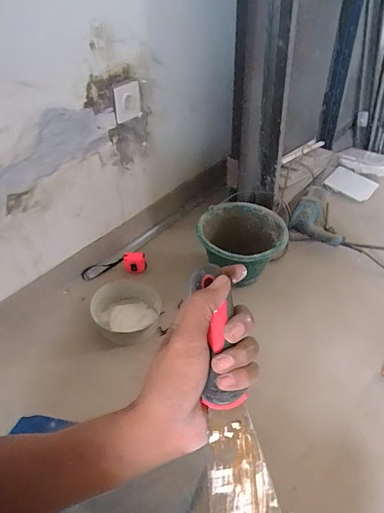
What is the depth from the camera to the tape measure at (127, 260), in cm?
113.9
